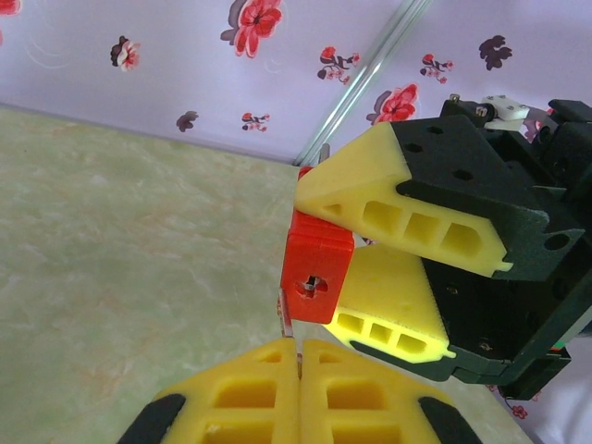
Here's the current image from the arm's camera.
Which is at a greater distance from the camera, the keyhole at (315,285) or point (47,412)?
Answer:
Point (47,412).
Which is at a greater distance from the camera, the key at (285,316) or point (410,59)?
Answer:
Point (410,59).
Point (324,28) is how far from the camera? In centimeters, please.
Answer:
About 63.9 cm.
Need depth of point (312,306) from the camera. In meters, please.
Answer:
About 0.126 m.
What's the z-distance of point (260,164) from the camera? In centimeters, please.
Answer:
About 70.9 cm.
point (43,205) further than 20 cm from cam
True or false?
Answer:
True.
